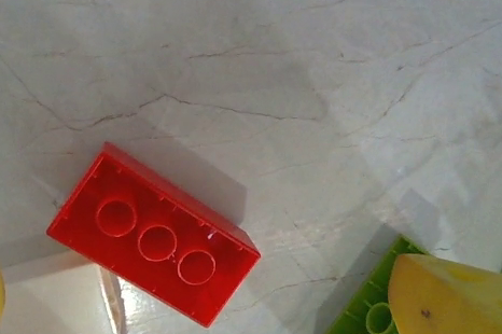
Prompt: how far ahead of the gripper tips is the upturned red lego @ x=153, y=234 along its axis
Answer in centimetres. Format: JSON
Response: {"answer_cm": 4.2}

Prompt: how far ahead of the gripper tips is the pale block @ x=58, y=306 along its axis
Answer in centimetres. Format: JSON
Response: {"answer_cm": 3.5}

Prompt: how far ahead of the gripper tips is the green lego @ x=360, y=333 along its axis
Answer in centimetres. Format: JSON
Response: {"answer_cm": 4.6}

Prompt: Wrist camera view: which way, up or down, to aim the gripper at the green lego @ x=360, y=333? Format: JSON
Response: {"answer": "down"}

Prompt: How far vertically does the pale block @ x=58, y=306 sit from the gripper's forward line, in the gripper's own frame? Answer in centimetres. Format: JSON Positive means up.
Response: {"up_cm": -5.0}

